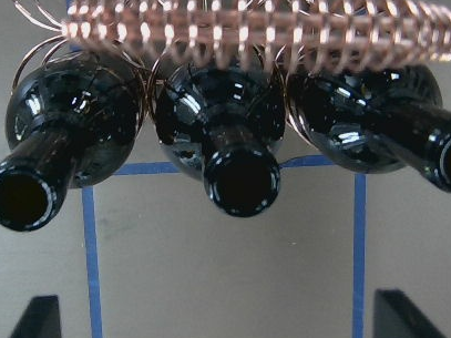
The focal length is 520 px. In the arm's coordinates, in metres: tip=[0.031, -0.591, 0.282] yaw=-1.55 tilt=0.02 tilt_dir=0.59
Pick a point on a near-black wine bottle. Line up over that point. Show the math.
Near-black wine bottle: pixel (73, 114)
Going straight down, the gripper lands at: (193, 149)
Offset right in the image ≈ -0.061 m
Offset up in the image ≈ 0.049 m
Image right, in the arm's axes = (cos(yaw), sin(yaw)) = (cos(-1.55), sin(-1.55)) = (0.021, -1.000)
Image up, in the arm's axes = (-sin(yaw), cos(yaw)) = (1.000, 0.021)
Move = offset right · image right + offset up · image up = -0.061 · (0.021, -1.000) + 0.049 · (1.000, 0.021) = (0.048, 0.062) m
Goal = tip + move = (0.031, -0.591) + (0.048, 0.062) = (0.079, -0.529) m
Length of the move = √(0.048² + 0.062²) = 0.078 m
Lined up to begin with (within 0.02 m)? 0.078 ≥ 0.02, so no
